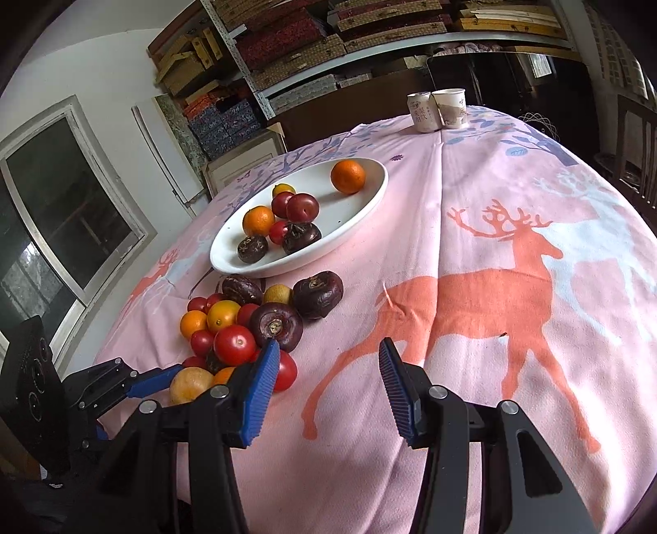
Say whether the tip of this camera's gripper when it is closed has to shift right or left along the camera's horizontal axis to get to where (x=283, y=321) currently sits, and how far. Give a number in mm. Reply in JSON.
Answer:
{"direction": "left", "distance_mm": 36}

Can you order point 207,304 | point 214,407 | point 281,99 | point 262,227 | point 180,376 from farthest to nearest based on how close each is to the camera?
point 281,99 → point 262,227 → point 207,304 → point 180,376 → point 214,407

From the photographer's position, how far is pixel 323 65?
0.955 meters

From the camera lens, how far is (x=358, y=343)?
0.554ft

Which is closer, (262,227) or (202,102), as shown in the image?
(262,227)

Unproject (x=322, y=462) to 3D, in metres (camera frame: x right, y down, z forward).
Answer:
(-0.004, 0.099, 0.112)

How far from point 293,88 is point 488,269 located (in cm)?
149.2

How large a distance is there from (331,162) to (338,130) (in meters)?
1.001

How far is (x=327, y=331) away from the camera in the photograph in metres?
0.189

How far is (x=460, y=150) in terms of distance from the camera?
32.5cm

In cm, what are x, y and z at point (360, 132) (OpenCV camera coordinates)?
(8.5, -41.6, 62.3)

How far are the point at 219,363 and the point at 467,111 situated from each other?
721mm

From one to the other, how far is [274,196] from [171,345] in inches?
10.26

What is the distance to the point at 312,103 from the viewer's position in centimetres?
112.1

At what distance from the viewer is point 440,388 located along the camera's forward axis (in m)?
0.076

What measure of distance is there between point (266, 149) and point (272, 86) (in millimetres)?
391

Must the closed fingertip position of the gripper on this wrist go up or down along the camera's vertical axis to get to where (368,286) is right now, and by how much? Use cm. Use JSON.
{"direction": "up", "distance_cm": 3.1}

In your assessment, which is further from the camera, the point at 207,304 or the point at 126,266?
the point at 126,266

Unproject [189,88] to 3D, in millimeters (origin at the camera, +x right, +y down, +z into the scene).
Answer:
(-985, -1335, 1173)

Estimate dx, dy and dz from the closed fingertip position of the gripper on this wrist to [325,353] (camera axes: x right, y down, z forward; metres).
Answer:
(-0.005, 0.015, 0.045)

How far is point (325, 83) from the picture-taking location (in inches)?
41.79

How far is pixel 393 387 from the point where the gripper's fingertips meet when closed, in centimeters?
4.5

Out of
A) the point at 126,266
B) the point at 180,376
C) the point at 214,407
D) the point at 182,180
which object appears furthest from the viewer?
the point at 182,180

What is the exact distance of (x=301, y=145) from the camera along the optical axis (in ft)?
4.190

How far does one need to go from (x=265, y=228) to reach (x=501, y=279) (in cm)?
27.6

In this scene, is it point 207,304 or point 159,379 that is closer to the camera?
point 159,379

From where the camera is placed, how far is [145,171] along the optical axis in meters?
1.136
